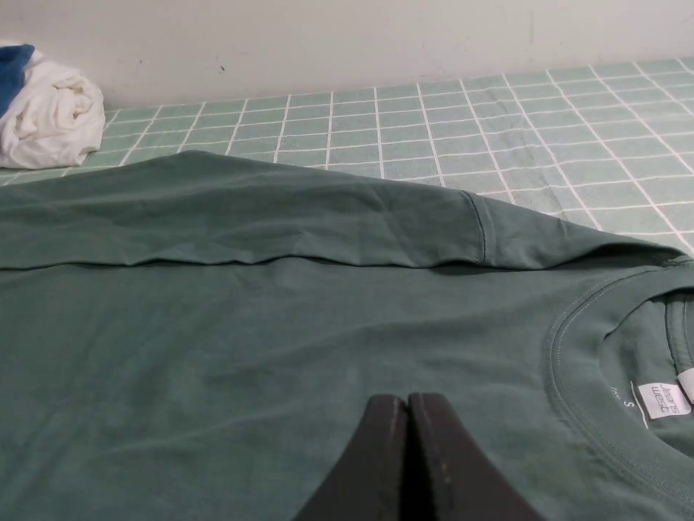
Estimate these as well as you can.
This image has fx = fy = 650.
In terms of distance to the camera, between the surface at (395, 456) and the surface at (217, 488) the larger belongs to the surface at (217, 488).
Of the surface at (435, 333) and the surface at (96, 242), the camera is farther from the surface at (96, 242).
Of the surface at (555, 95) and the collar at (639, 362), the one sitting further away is the surface at (555, 95).
